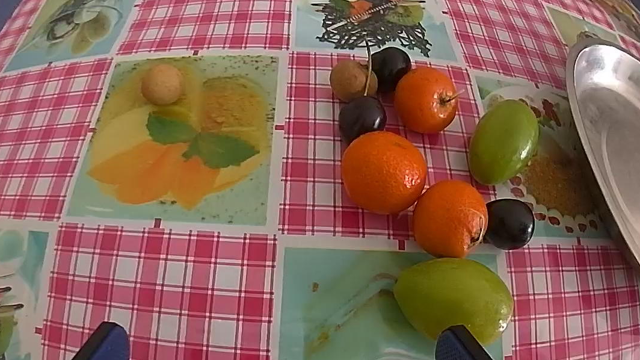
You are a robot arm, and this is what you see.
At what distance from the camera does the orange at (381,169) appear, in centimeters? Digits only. 15.6
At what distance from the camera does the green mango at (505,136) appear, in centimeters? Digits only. 16.5
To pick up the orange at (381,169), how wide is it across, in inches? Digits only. 1.6
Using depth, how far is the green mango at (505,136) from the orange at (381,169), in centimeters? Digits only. 7.8
